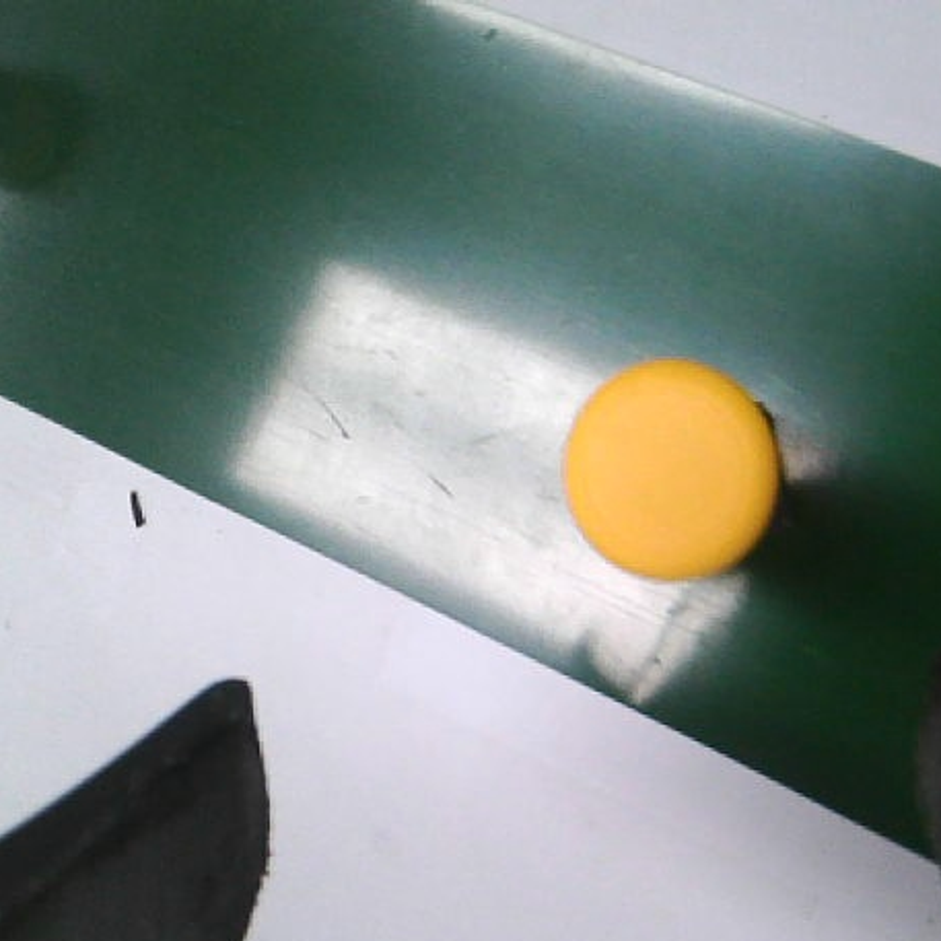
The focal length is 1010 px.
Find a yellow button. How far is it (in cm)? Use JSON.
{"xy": [674, 464], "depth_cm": 14.5}
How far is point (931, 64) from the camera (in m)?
0.305
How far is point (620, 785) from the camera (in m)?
0.319
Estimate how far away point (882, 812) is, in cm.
23.6
